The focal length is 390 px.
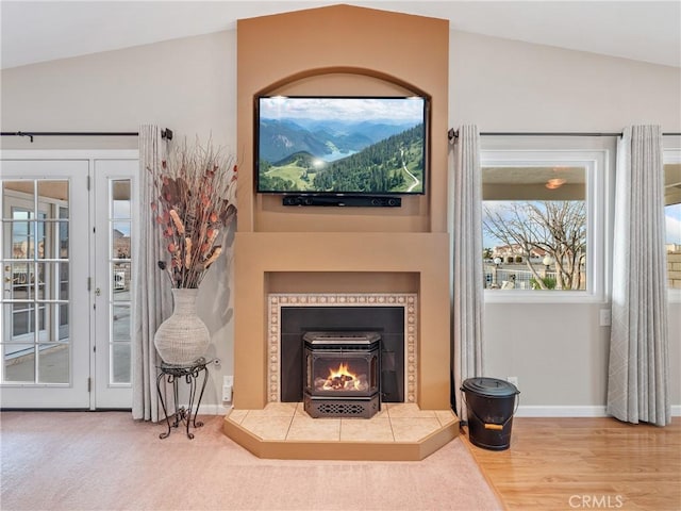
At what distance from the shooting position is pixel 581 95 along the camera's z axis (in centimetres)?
337

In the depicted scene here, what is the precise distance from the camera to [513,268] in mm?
3531

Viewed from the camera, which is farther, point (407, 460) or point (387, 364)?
point (387, 364)

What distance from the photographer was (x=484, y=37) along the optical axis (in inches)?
132

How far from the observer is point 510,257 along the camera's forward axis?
3537 millimetres

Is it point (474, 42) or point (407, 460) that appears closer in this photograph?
point (407, 460)

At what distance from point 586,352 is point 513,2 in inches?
113

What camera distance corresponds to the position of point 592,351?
340 centimetres

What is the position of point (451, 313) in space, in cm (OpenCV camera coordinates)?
(94, 49, 332)

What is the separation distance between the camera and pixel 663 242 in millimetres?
3188

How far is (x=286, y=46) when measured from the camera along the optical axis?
10.5 feet

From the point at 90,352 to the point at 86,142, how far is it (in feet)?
6.03

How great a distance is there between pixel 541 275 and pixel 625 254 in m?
0.64

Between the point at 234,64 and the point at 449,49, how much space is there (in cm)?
184

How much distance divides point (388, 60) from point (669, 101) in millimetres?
2434

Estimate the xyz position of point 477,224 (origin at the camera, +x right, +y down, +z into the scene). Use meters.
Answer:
(1.10, -0.25, 3.19)

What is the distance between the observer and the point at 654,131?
10.5ft

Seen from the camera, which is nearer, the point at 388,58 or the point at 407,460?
the point at 407,460

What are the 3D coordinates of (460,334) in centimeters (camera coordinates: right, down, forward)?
(97, 64, 319)

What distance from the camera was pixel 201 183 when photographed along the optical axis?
3107mm

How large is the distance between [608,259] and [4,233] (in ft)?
17.3
